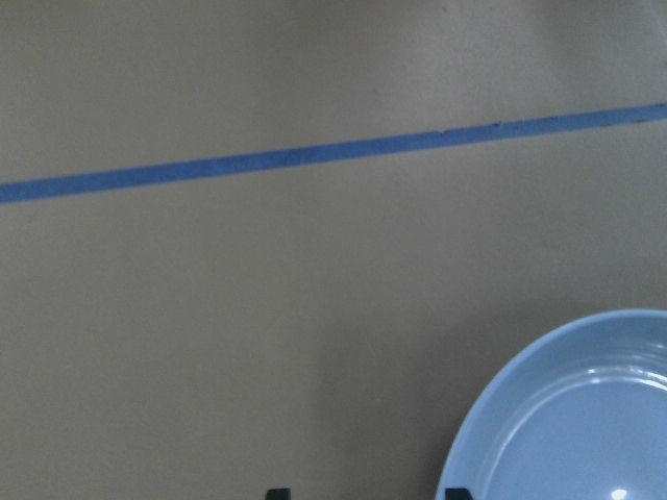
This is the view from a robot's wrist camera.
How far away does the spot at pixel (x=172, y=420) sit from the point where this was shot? That's 19.1 cm.
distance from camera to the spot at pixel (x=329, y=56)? About 25.1 cm from the camera.
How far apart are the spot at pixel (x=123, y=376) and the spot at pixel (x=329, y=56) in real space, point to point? Close to 18.1 cm.
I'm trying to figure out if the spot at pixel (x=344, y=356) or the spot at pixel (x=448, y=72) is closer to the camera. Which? The spot at pixel (x=344, y=356) is in front.
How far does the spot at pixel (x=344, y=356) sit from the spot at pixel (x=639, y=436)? They're about 13.0 cm apart.
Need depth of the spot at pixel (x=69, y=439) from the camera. 18.4 cm.
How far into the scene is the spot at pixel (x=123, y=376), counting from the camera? It's about 19.3 cm away.
